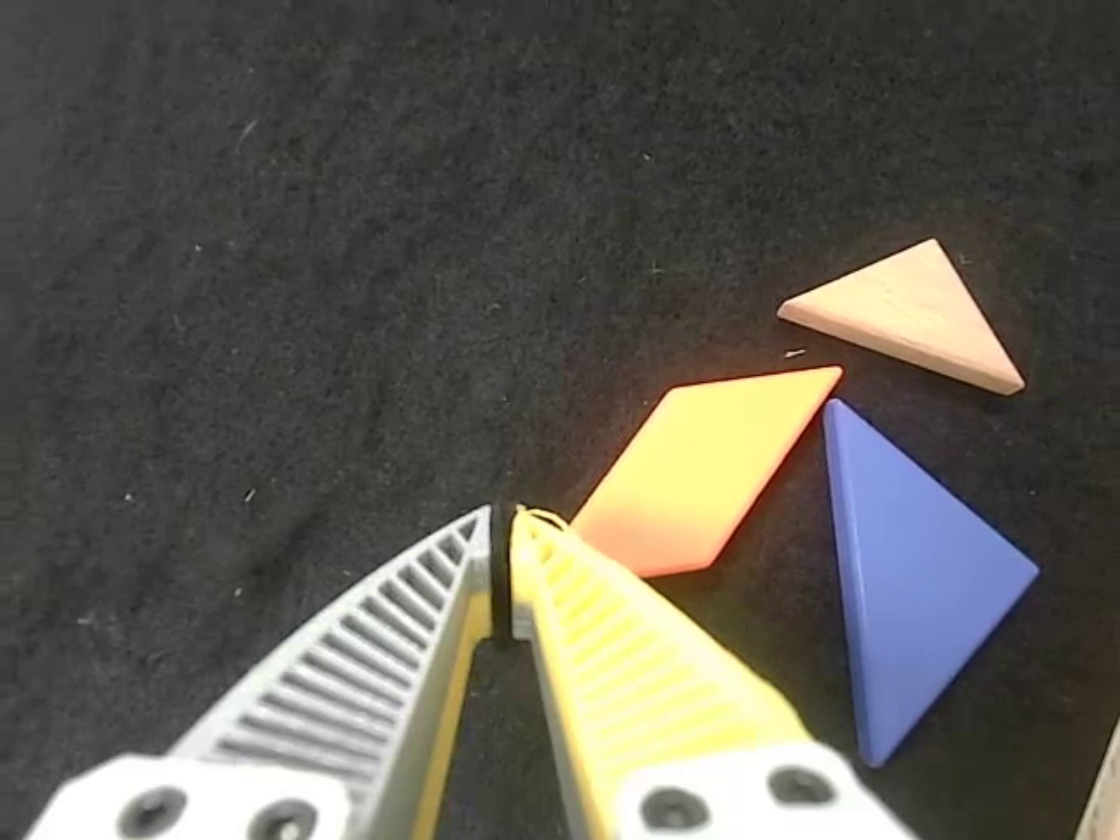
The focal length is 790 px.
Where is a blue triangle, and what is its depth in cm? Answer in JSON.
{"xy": [912, 569], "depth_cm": 14.4}
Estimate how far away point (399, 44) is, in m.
0.188
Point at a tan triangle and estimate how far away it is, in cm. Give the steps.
Location: (912, 317)
Endpoints: (897, 358), (937, 243)
Size in pixels = √((937 − 897)² + (358 − 243)²) = 122 px
Actual size ≈ 2.5 cm
Depth = focal length × actual size / size in pixels = 790 × 2.5 / 122 = 16.2 cm
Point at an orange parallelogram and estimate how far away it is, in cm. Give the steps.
Location: (709, 464)
Endpoints: (652, 410), (762, 491)
Size in pixels = √((762 − 652)² + (491 − 410)²) = 137 px
Actual size ≈ 2.5 cm
Depth = focal length × actual size / size in pixels = 790 × 2.5 / 137 = 14.4 cm
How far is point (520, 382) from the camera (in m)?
0.166
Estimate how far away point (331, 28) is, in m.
0.189
